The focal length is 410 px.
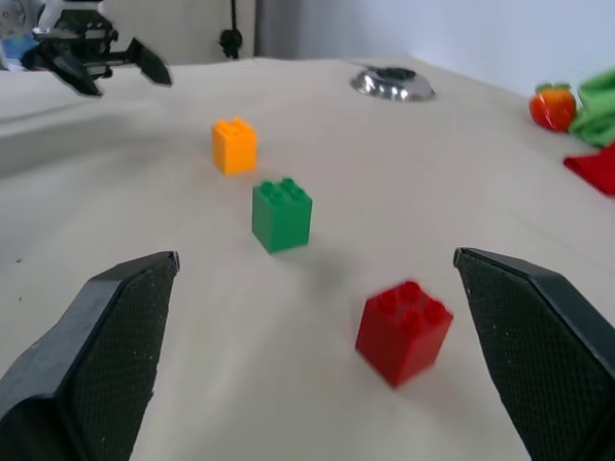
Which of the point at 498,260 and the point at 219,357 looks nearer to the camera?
the point at 498,260

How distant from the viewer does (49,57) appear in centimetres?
37.1

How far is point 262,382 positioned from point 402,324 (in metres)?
0.077

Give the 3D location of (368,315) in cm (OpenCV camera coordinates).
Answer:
(3.2, 4.5, 21.5)

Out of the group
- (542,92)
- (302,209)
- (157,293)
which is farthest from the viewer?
(542,92)

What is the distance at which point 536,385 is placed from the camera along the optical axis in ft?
0.237

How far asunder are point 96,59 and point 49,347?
1.409 feet

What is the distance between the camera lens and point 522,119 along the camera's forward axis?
1.999 ft

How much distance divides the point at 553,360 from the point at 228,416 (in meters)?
0.161

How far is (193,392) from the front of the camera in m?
0.200

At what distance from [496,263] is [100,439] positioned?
8.2cm

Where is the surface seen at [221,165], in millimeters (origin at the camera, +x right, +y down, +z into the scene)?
(-82, -63, 389)

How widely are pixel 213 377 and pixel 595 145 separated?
574mm

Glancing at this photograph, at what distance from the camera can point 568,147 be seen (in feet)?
1.714

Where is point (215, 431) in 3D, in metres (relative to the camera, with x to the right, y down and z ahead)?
(-0.042, 0.093, 0.184)

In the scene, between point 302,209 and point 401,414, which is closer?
point 401,414

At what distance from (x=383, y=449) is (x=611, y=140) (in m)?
0.532

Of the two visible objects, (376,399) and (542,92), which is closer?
(376,399)

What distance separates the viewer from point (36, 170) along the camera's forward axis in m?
0.370

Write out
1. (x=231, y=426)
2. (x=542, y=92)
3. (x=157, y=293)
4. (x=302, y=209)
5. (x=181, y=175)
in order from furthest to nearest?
(x=542, y=92) > (x=181, y=175) > (x=302, y=209) > (x=231, y=426) > (x=157, y=293)

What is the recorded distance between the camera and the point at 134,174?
1.240 feet

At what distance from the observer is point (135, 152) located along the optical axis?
413 mm

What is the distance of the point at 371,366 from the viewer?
222 millimetres
